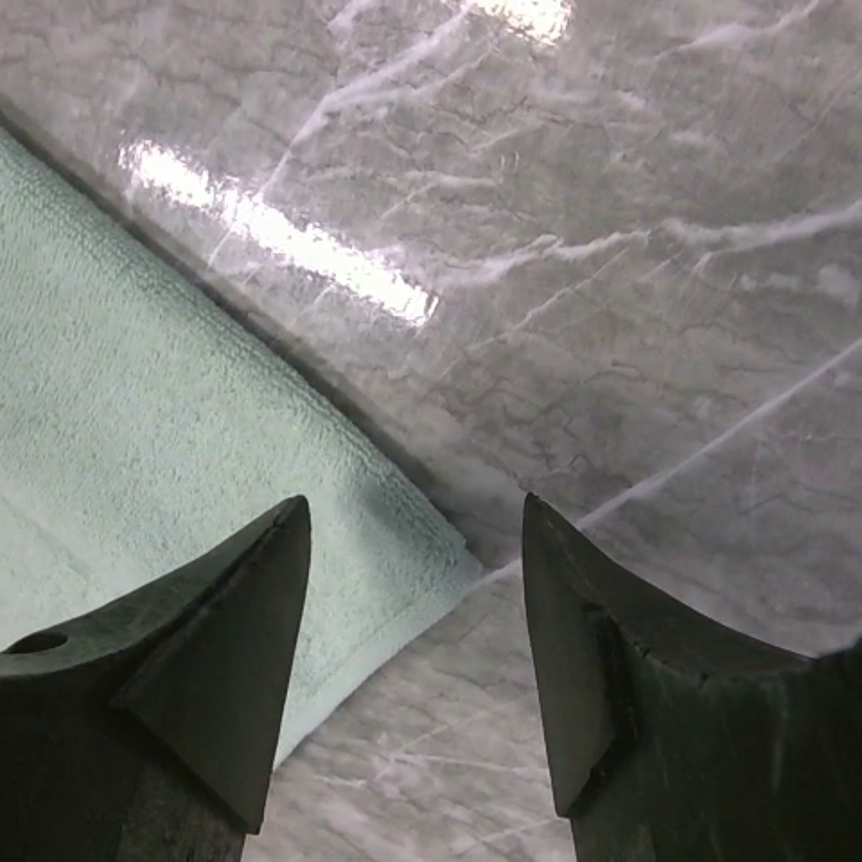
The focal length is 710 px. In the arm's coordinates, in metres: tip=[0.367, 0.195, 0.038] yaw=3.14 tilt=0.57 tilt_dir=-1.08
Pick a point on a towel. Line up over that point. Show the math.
Towel: pixel (67, 422)
Going straight down, the gripper lands at: (445, 467)
Error right in the picture ≈ -0.107 m
Error up in the picture ≈ 0.002 m
Picture right, in the arm's axes = (cos(yaw), sin(yaw)) = (cos(3.14), sin(3.14)) = (-1.000, 0.002)
Picture up, in the arm's axes = (-sin(yaw), cos(yaw)) = (-0.002, -1.000)
Move = error right × picture right + error up × picture up = -0.107 × (-1.000, 0.002) + 0.002 × (-0.002, -1.000) = (0.107, -0.002) m
Goal = tip + move = (0.367, 0.195) + (0.107, -0.002) = (0.474, 0.193) m
Length of the move = √(0.107² + (-0.002)²) = 0.107 m
Lined up before the move (within 0.02 m)? 0.107 ≥ 0.02, so no
